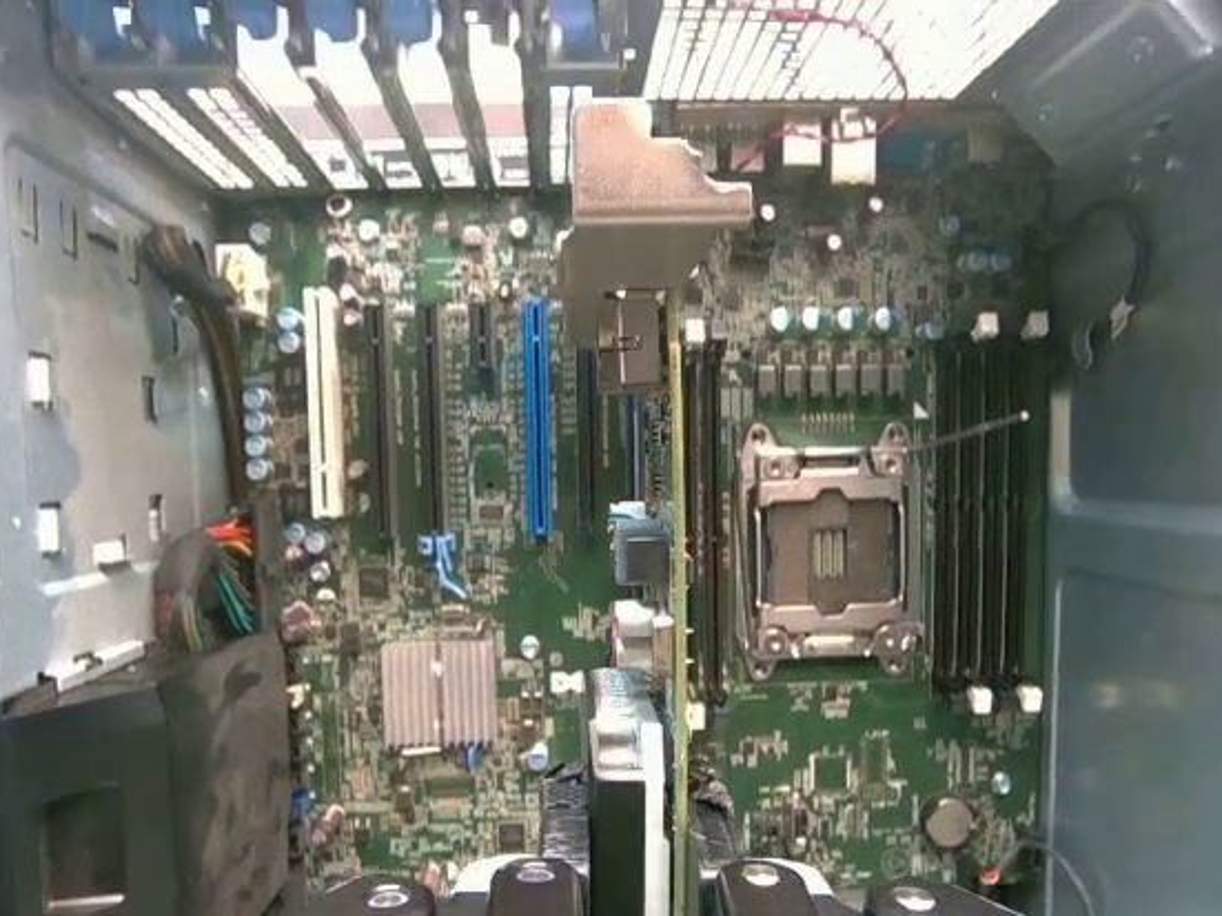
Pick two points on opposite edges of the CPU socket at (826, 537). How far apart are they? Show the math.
True size ≈ 8.4 cm
Edges: (824, 449), (831, 657)
Apparent size = √((831 − 824)² + (657 − 449)²) = 208 px
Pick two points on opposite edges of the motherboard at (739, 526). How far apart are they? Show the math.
True size ≈ 30.5 cm
Edges: (284, 572), (1043, 496)
Apparent size = √((1043 − 284)² + (572 − 496)²) = 763 px
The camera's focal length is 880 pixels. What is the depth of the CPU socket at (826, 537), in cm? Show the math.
Distance from the camera = focal length × true size ÷ apparent size = 880 × 8.4 ÷ 208 = 35.5 cm
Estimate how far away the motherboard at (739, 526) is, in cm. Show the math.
Distance from the camera = focal length × true size ÷ apparent size = 880 × 30.5 ÷ 763 = 35.2 cm
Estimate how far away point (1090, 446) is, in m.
0.33
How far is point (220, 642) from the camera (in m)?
0.29
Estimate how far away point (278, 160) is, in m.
0.30
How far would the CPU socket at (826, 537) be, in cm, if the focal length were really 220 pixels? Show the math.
Distance from the camera = focal length × true size ÷ apparent size = 220 × 8.4 ÷ 208 = 8.9 cm
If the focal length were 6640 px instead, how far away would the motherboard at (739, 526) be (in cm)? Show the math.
Distance from the camera = focal length × true size ÷ apparent size = 6640 × 30.5 ÷ 763 = 265.4 cm
